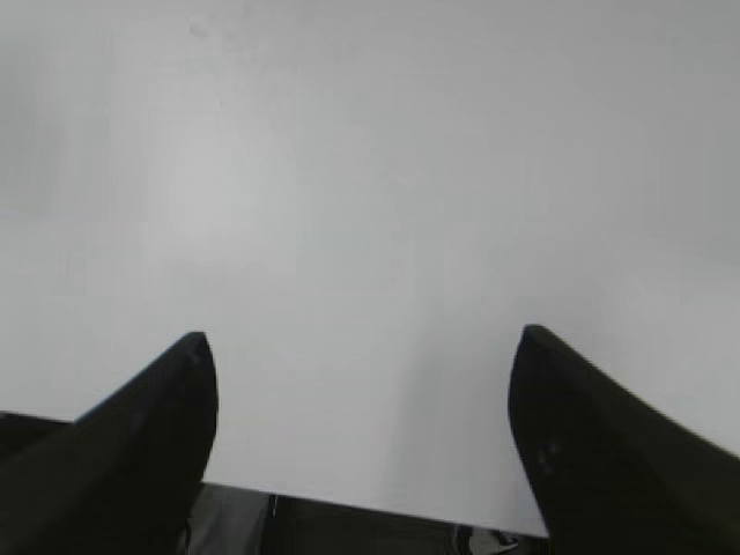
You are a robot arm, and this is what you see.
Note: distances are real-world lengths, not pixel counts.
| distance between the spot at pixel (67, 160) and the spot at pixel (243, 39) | 14.0 centimeters |
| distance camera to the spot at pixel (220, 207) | 37.6 centimeters |
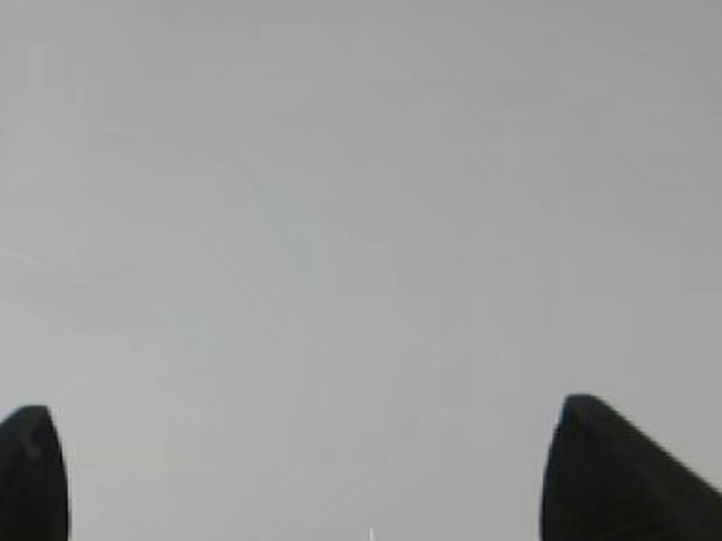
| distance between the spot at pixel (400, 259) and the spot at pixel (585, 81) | 12.3 centimeters |
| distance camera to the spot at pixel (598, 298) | 35.9 centimeters |
